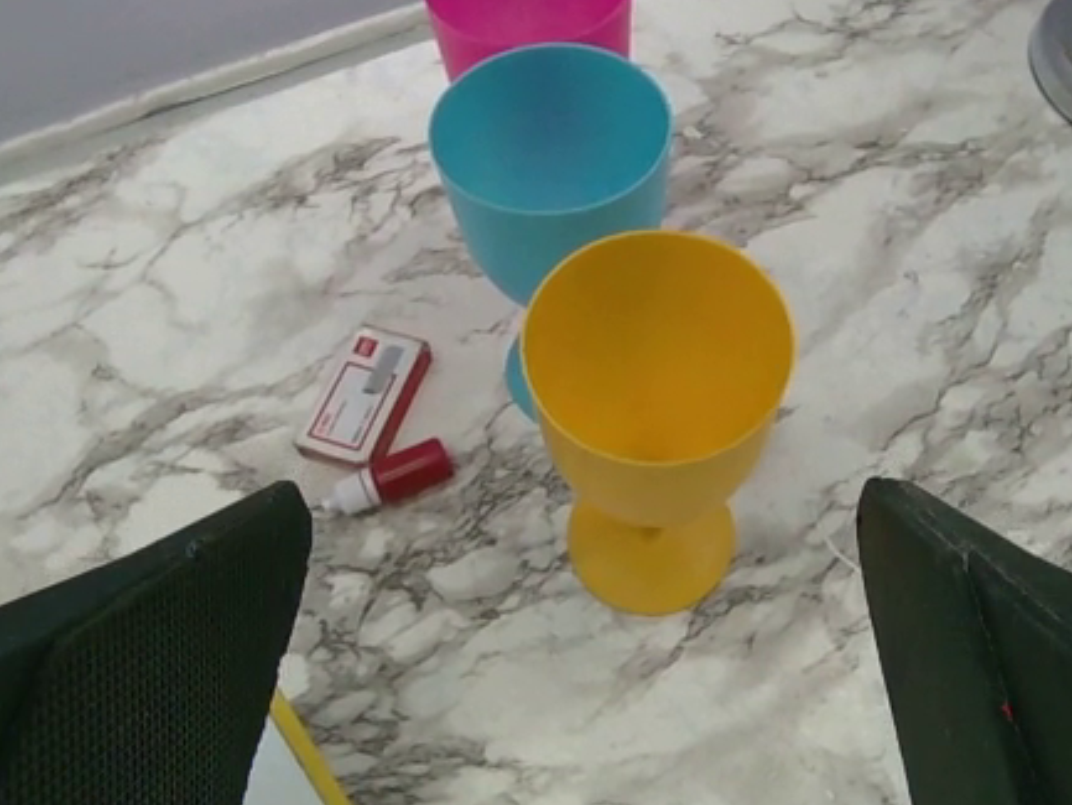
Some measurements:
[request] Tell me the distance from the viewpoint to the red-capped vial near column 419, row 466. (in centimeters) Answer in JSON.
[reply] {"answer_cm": 43.8}
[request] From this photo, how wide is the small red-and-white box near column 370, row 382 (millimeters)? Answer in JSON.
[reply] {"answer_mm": 43}
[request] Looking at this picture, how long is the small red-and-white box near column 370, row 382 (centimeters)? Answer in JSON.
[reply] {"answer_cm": 7.1}
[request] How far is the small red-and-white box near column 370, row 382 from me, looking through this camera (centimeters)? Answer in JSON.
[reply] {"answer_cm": 46.1}
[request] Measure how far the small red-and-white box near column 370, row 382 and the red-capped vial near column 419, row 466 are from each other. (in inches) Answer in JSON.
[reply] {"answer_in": 2.1}
